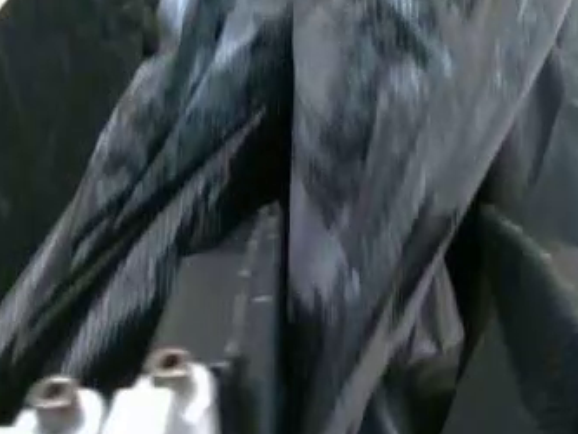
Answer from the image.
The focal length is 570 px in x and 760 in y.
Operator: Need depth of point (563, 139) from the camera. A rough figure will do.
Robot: ~28 cm
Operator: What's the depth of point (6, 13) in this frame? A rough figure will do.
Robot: ~29 cm
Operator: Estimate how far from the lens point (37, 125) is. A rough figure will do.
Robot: ~27 cm
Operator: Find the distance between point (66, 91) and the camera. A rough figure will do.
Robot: ~27 cm
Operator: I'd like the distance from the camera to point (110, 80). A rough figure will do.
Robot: ~26 cm
